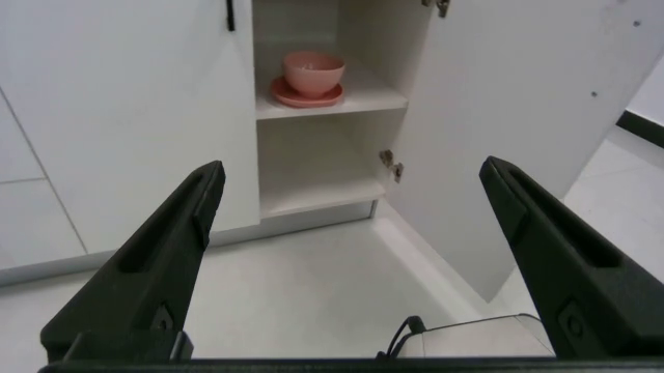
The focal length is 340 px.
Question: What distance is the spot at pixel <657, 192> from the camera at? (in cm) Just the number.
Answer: 140.0

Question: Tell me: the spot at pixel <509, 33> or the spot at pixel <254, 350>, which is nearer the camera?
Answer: spot at pixel <509, 33>

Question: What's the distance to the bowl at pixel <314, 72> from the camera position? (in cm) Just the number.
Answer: 72.9

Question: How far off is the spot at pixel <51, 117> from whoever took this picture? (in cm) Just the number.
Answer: 58.0

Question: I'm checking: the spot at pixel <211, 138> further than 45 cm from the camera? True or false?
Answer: true

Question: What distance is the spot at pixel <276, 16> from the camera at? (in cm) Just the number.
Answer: 107.8

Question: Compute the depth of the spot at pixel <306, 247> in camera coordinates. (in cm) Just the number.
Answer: 98.4

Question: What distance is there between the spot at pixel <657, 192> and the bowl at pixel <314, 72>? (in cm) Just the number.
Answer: 157.1

